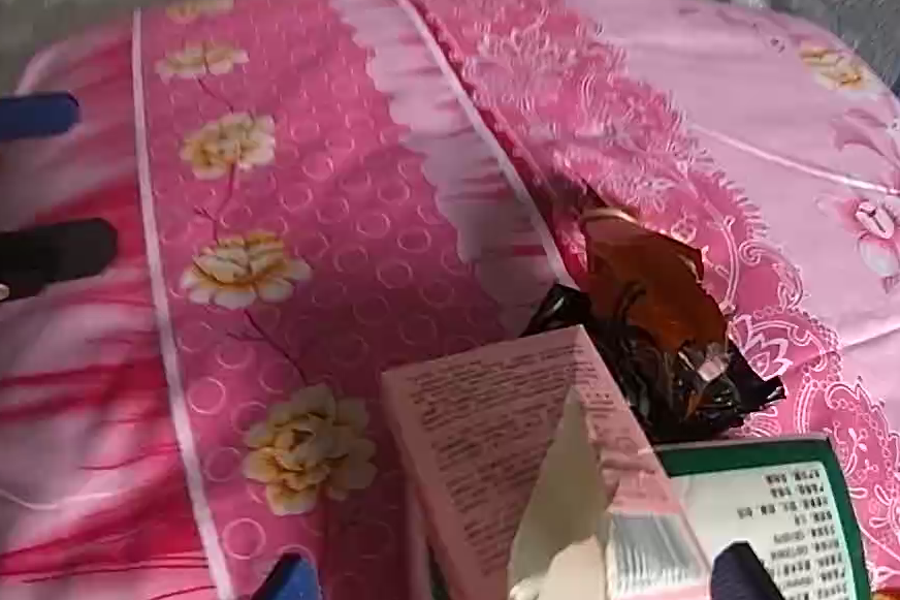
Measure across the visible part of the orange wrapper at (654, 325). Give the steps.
True size: about 8.9 cm
Edges: (585, 265), (752, 412)
Apparent size = sqrt((752 - 585)^2 + (412 - 265)^2) = 222 px
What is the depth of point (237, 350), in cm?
23.8
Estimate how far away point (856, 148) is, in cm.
41.0
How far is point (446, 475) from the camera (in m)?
0.161
